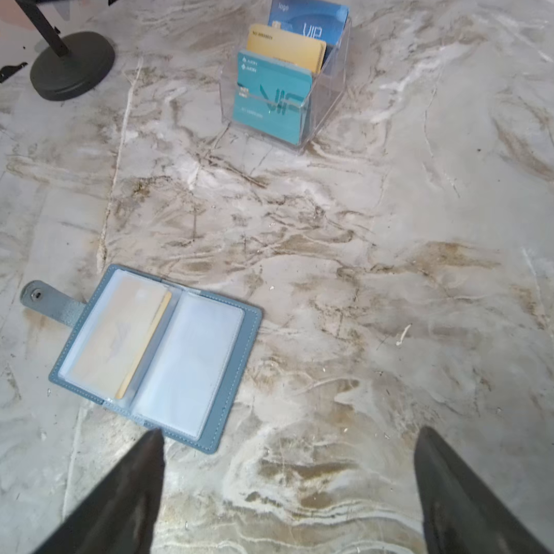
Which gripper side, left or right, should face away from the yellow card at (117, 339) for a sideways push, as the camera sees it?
Right
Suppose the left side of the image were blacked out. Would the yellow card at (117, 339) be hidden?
Yes
